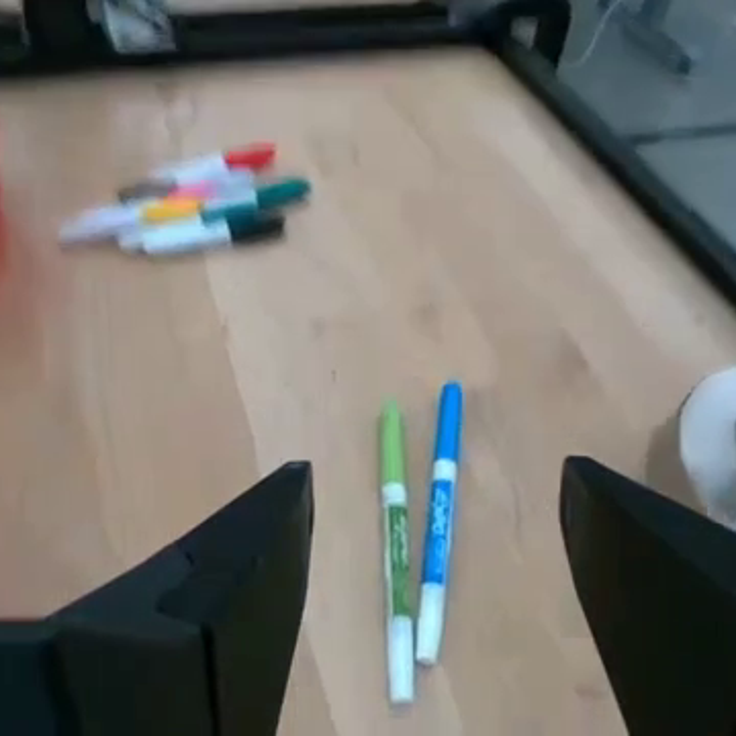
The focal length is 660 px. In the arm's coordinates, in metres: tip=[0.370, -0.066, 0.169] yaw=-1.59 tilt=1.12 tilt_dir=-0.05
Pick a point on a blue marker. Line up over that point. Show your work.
Blue marker: pixel (452, 395)
Going straight down, the gripper lands: below the picture
Offset right in the picture ≈ 0.037 m
Offset up in the picture ≈ 0.151 m
Picture right, in the arm's axes = (cos(yaw), sin(yaw)) = (cos(-1.59), sin(-1.59)) = (-0.019, -1.000)
Picture up, in the arm's axes = (-sin(yaw), cos(yaw)) = (1.000, -0.019)
Move = offset right × picture right + offset up × picture up = 0.037 × (-0.019, -1.000) + 0.151 × (1.000, -0.019) = (0.150, -0.040) m
Target = tip + move = (0.370, -0.066) + (0.150, -0.040) = (0.520, -0.106) m
Length of the move = √(0.150² + (-0.040)²) = 0.155 m
Lined up before the move (within 0.02 m)? 0.155 ≥ 0.02, so no
